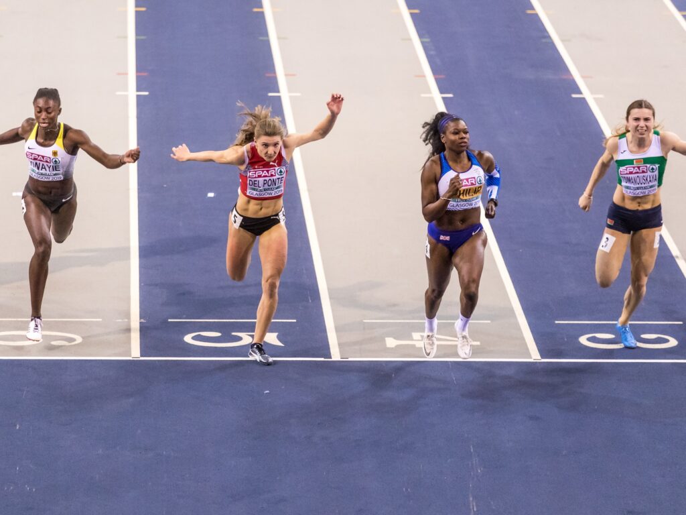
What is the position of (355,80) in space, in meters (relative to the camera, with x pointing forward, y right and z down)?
(31.12, 0.16, -2.26)

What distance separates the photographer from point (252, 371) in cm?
1972

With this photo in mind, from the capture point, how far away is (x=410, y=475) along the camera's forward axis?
54.2 feet

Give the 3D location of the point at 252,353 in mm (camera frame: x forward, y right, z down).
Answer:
(20031, -745, 784)

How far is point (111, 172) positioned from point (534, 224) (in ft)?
16.3

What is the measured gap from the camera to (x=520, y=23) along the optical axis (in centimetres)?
3462

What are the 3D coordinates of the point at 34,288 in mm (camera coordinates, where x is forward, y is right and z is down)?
(20000, -2529, 250)

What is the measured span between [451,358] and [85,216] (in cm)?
622

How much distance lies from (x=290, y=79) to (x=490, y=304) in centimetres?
905

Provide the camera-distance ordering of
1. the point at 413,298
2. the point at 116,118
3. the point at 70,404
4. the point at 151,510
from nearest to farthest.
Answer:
the point at 151,510
the point at 70,404
the point at 413,298
the point at 116,118

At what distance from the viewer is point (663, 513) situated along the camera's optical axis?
15.6m

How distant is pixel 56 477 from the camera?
16.1 m

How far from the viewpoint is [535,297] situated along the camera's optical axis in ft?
74.8

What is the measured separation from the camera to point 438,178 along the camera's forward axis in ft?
61.3

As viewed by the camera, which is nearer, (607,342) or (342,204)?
(607,342)

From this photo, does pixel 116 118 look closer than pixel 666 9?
Yes

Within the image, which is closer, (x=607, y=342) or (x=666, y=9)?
(x=607, y=342)

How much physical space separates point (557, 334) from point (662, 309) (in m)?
1.44

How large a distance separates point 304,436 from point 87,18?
16985mm

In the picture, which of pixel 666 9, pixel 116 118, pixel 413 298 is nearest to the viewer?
pixel 413 298

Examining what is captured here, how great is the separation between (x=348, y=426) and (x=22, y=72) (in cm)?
1371

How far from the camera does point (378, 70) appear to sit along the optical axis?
31.7 meters

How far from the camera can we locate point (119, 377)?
63.4 ft
